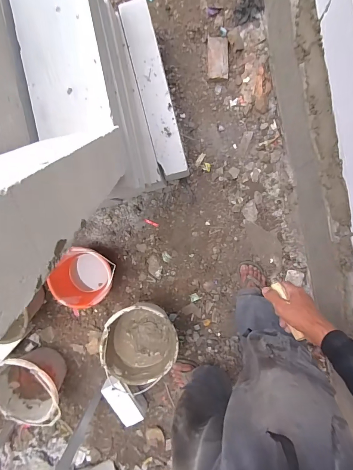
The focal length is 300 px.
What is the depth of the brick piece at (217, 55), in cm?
112.8
